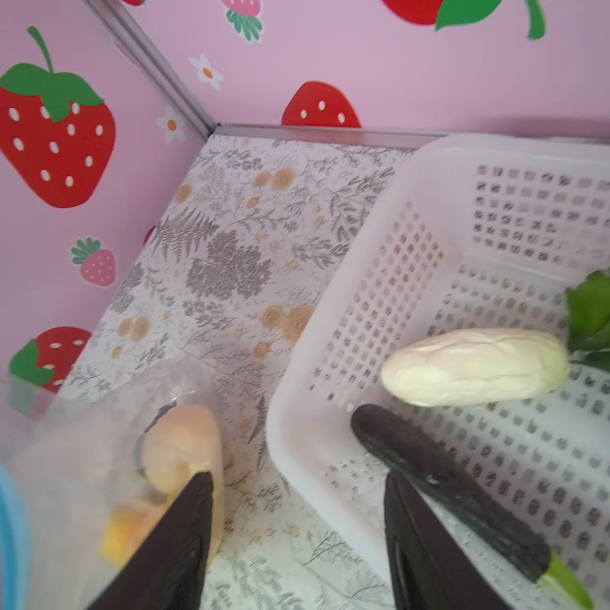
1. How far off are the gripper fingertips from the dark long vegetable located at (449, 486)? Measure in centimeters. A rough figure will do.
20 centimeters in a straight line.
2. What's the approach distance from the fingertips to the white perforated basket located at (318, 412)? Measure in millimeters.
That'd be 143 millimeters.
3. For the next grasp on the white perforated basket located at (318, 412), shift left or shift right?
It's right for the white perforated basket located at (318, 412).
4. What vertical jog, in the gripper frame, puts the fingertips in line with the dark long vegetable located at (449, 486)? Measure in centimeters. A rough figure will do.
The up/down move of the end effector in its own frame that lines it up with the dark long vegetable located at (449, 486) is 13 centimeters down.
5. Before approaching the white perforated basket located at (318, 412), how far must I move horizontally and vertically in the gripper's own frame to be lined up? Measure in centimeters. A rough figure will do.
Aligning the claw with the white perforated basket located at (318, 412) in the gripper's own frame takes 2 centimeters to the right and 11 centimeters down.
